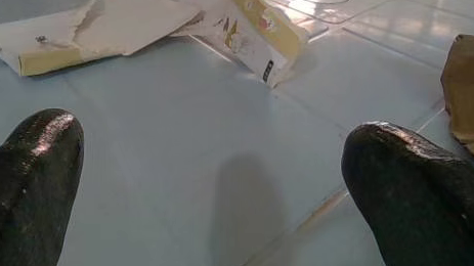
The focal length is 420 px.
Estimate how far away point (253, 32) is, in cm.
27.6
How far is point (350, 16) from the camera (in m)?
0.378
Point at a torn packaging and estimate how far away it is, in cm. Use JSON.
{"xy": [131, 25], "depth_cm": 35.5}
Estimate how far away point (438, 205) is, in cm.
7.0
